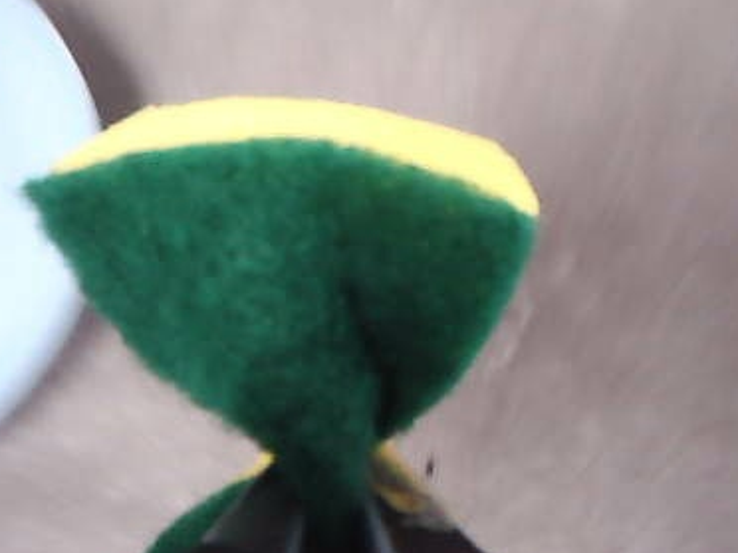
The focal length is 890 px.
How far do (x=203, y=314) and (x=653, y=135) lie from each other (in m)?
0.227

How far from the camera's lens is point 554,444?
0.890 feet

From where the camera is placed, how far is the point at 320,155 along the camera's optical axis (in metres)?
0.109

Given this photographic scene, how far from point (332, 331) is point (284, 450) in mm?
16

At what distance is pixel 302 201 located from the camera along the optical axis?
0.353 feet

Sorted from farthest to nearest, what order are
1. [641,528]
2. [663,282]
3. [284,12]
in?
[284,12], [663,282], [641,528]

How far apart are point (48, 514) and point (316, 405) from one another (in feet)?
0.622

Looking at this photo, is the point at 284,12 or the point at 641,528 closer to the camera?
the point at 641,528

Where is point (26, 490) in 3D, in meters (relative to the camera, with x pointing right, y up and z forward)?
(-0.104, -0.065, 0.267)

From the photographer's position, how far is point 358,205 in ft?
0.358

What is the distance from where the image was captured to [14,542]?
10.35 inches

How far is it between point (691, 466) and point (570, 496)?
37mm

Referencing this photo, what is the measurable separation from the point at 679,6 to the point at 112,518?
0.250 metres

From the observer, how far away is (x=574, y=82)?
0.303 meters

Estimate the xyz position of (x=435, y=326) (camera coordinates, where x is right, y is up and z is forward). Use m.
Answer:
(0.008, -0.006, 0.114)

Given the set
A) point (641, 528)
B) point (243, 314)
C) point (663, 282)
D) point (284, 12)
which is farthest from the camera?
point (284, 12)

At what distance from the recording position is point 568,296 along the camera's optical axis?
0.284 meters

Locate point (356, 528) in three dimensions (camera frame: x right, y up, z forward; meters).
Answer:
(-0.002, -0.030, 0.107)

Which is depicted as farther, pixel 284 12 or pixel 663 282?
pixel 284 12

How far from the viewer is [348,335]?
0.361 ft

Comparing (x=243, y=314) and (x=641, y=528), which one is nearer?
(x=243, y=314)

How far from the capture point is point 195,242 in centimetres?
10.7

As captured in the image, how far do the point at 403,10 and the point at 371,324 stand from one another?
0.731ft
